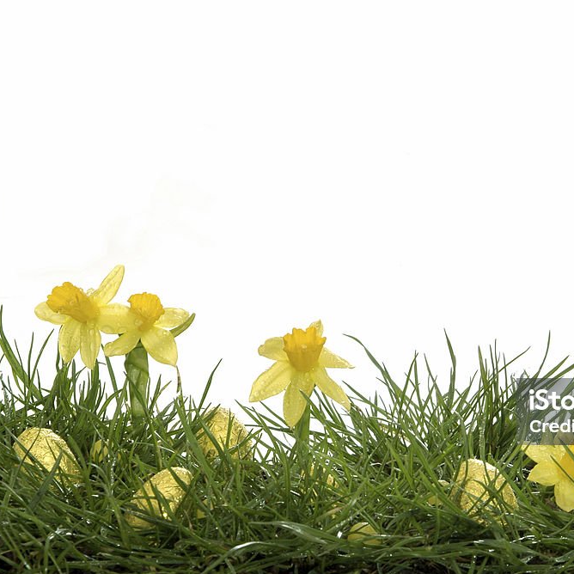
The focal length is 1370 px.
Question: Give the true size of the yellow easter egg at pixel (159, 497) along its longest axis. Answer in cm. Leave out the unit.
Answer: 3.5

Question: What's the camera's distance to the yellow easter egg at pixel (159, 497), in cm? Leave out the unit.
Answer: 58.4

